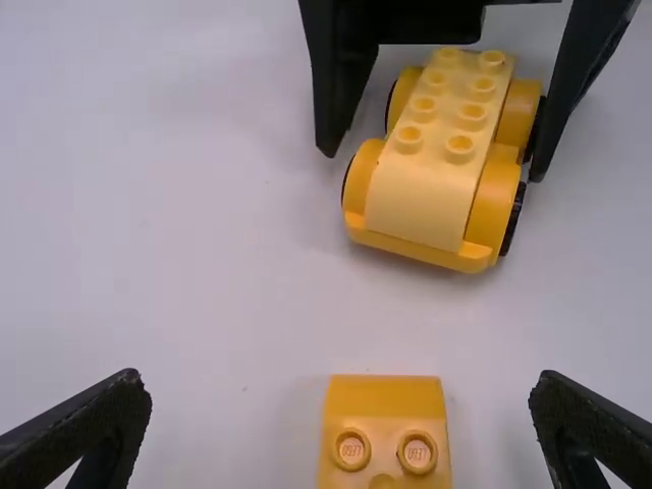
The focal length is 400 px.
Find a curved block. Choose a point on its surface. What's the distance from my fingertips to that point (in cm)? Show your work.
Where the fingertips would meet: pixel (336, 392), depth ≈ 9.5 cm
Curved block: pixel (387, 433), depth ≈ 9.8 cm
Forward = object depth - fingertip depth = 9.8 - 9.5 = 0.3 cm
Right of the fingertips ≈ 1.3 cm
Down from the fingertips ≈ 1.1 cm
Distance = √(forward² + right² + down²) = √(0.3² + 1.3² + 1.1²) = 1.7 cm
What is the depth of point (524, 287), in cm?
14.0
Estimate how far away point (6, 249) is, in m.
0.185
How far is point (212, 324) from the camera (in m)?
0.148
